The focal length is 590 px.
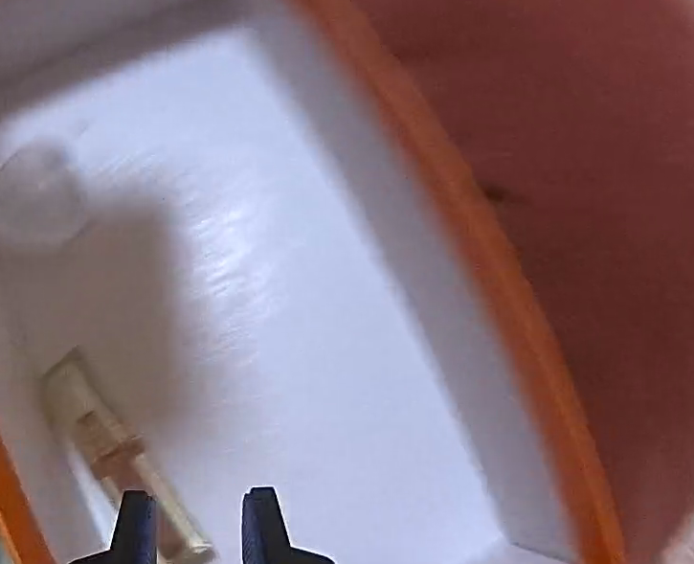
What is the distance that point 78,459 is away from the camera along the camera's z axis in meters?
0.179

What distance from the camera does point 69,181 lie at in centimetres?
20.4

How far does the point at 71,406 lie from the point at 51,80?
136 mm

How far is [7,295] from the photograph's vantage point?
7.42 inches

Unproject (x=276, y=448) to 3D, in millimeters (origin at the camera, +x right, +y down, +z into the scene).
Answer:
(-23, 56, 194)

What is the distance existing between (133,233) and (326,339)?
0.080 meters

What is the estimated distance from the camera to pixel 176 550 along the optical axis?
17.5cm

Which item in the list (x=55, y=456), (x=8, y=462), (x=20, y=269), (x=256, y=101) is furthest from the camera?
(x=256, y=101)

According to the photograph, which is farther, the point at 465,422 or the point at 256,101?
the point at 256,101

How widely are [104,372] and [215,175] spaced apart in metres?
0.083

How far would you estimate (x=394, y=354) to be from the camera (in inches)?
8.28

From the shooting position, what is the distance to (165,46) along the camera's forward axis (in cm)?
22.7

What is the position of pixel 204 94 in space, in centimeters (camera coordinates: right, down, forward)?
(-5.4, -7.6, 22.3)

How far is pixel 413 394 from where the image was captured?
0.208m

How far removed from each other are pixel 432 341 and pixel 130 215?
117 mm

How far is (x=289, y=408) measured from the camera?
198 millimetres

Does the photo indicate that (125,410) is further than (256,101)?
No

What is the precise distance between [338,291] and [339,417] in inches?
1.74

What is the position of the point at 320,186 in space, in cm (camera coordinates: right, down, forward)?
(-0.9, -3.6, 22.1)

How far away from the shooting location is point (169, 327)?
7.78 inches

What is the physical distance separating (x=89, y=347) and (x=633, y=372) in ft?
0.627

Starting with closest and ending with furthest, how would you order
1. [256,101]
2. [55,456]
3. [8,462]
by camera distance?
1. [8,462]
2. [55,456]
3. [256,101]

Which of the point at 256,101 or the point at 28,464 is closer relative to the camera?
the point at 28,464
